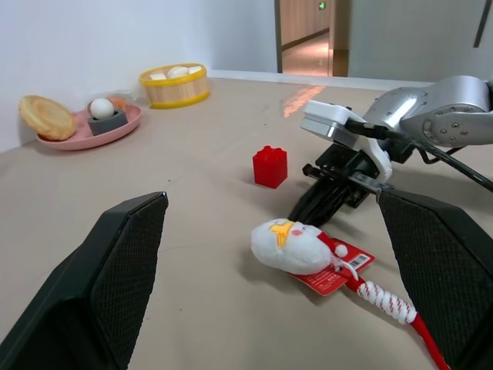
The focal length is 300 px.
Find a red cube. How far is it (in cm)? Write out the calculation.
Pixel: (269, 166)
Opposite edges: (269, 146), (269, 187)
Size in the image = 187 - 146 = 41 px
Physical size ≈ 5.1 cm
Depth = focal length × physical size / size in the image = 300 × 5.1 / 41 = 37.3 cm
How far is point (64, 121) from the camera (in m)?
0.581
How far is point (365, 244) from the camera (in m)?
0.276
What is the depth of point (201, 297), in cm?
24.7
